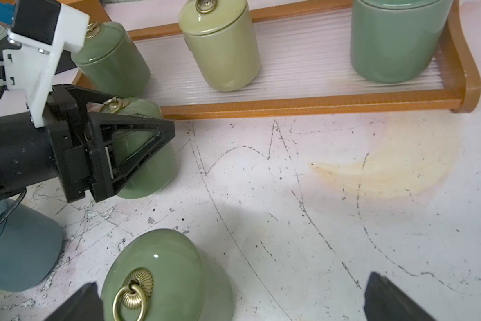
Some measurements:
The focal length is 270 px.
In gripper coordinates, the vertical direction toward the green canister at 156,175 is down.
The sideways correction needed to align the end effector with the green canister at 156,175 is 3 in left.
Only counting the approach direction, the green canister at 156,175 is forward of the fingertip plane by 7 in.
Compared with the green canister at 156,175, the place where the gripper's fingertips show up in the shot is lower.
